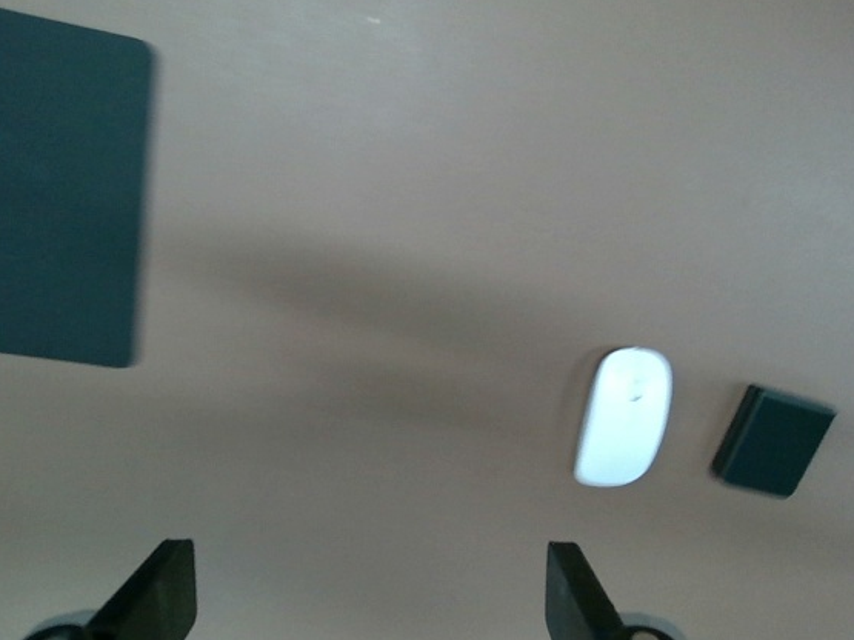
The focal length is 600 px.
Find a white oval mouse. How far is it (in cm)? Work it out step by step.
Position in the image: (625, 422)
Opposite edges: (586, 409), (664, 428)
Apparent size = √((664 - 586)² + (428 - 409)²) = 80 px
Physical size ≈ 6.2 cm
Distance from the camera = focal length · physical size / apparent size = 600 · 6.2 / 80 = 46.5 cm
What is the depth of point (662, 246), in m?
0.426
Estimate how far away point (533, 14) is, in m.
0.369
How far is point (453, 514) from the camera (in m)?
0.473
